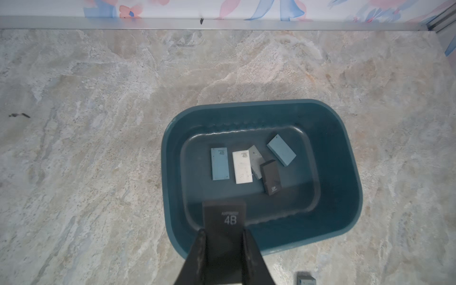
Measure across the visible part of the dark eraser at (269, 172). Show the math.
Real size ≈ 4.7 cm
Edges: (267, 161), (274, 193)
Size in the image = √((274 − 267)² + (193 − 161)²) = 33 px
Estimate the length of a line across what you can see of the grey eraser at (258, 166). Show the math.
Real size ≈ 4.7 cm
Edges: (255, 146), (260, 178)
Size in the image = √((260 − 255)² + (178 − 146)²) = 32 px
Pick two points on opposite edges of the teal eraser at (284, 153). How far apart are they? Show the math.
Real size ≈ 4.5 cm
Edges: (272, 139), (291, 161)
Size in the image = √((291 − 272)² + (161 − 139)²) = 29 px
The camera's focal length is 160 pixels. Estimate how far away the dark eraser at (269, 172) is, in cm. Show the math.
Distance from the camera = focal length × real size / size in the image = 160 × 4.7 / 33 = 22.8 cm
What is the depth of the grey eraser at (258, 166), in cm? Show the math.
Distance from the camera = focal length × real size / size in the image = 160 × 4.7 / 32 = 23.5 cm
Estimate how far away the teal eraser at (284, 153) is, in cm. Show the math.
Distance from the camera = focal length × real size / size in the image = 160 × 4.5 / 29 = 24.8 cm
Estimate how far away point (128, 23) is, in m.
0.27
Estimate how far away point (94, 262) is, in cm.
19.6
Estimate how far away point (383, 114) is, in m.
0.33
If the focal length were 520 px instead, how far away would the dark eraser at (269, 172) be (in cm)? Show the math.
Distance from the camera = focal length × real size / size in the image = 520 × 4.7 / 33 = 74.1 cm
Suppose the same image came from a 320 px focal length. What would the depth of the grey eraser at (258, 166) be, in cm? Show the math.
Distance from the camera = focal length × real size / size in the image = 320 × 4.7 / 32 = 47.0 cm
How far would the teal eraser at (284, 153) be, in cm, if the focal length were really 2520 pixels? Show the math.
Distance from the camera = focal length × real size / size in the image = 2520 × 4.5 / 29 = 391.0 cm
